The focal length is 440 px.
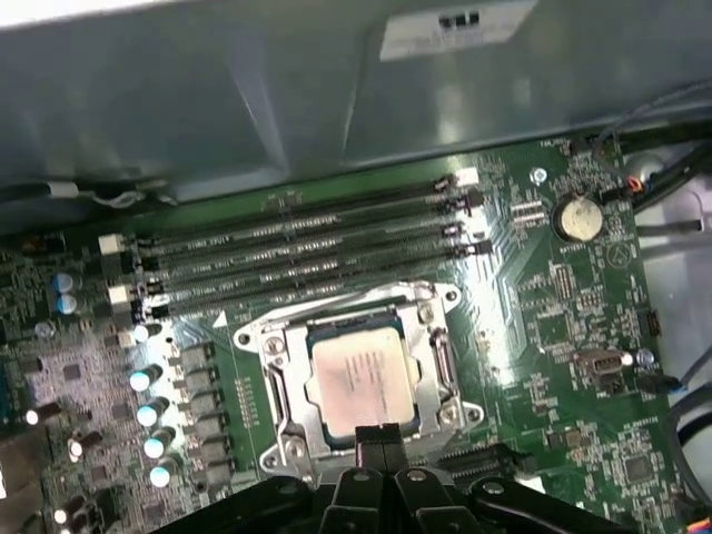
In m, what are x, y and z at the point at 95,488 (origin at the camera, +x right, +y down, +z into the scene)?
(-0.112, 0.094, 0.188)

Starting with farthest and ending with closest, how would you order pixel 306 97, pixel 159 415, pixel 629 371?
pixel 629 371 > pixel 159 415 > pixel 306 97

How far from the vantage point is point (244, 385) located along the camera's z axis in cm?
19.4

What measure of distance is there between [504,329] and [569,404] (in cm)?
4.8

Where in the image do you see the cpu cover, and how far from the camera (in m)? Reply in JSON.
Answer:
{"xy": [292, 384], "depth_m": 0.190}

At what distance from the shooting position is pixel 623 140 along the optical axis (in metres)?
0.22

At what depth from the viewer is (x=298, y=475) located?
7.56 inches

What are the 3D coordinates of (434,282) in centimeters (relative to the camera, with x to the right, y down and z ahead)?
(3.7, 0.5, 20.0)

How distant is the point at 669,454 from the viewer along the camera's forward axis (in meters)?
0.21

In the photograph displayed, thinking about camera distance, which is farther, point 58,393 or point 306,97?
point 58,393

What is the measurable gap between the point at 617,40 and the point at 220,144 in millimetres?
113

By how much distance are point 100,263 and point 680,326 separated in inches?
11.09

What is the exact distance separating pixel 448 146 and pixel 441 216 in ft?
0.10

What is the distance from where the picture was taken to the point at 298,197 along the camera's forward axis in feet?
0.64

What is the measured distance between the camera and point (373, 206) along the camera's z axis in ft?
0.65

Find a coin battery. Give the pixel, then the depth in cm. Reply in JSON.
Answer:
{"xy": [579, 217], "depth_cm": 20.0}

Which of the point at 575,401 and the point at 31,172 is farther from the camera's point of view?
the point at 575,401

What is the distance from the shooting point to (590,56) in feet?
0.39

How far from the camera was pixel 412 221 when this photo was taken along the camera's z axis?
197mm
